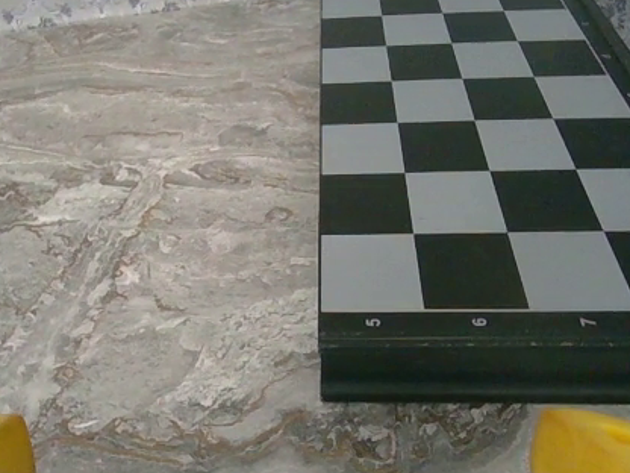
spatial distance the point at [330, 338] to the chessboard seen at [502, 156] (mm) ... 133
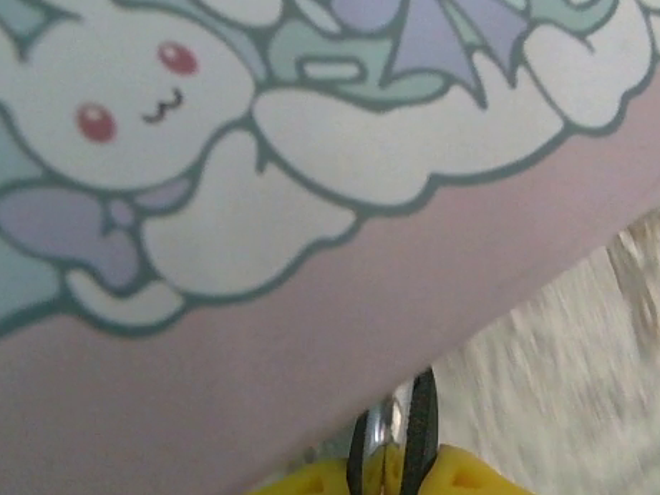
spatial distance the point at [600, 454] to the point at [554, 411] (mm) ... 18
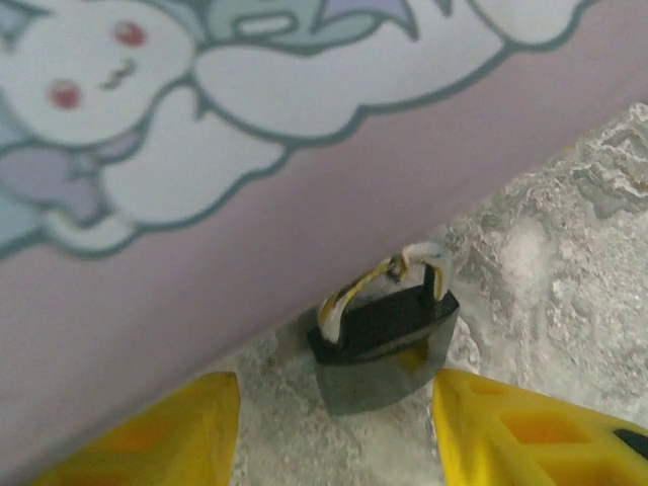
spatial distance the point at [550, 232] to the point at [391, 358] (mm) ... 67
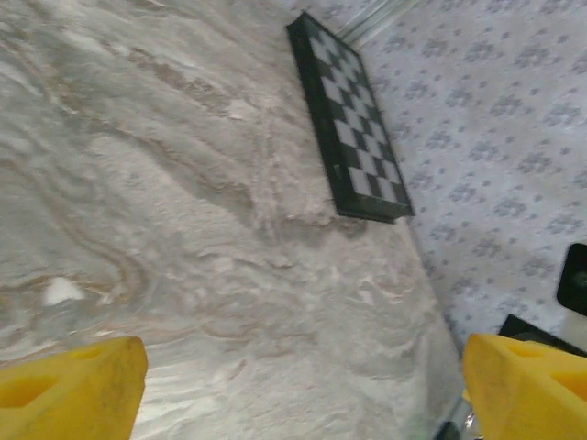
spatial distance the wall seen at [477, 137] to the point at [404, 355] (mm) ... 432
